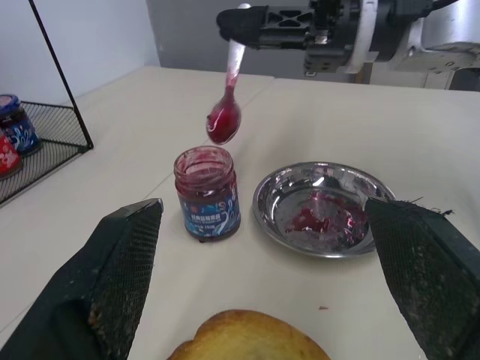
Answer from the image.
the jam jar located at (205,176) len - 88 millimeters
